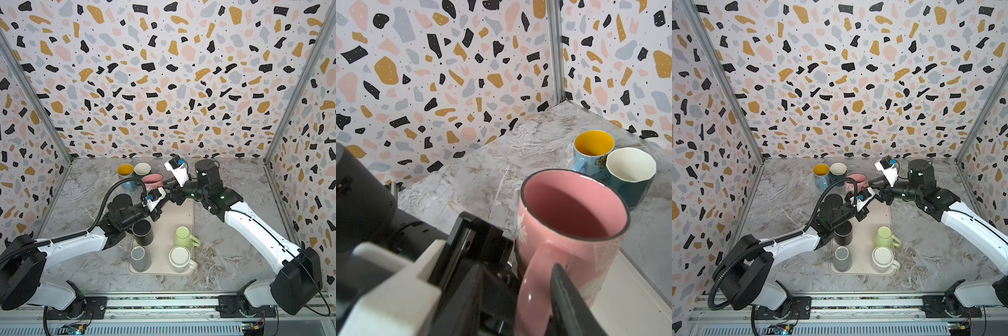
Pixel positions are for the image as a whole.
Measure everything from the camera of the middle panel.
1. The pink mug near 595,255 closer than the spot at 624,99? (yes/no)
Yes.
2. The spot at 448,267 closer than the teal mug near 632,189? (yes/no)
Yes.
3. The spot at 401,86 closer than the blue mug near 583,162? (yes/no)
No.
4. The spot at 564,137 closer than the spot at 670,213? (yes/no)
No.
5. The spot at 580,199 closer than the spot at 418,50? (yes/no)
Yes.
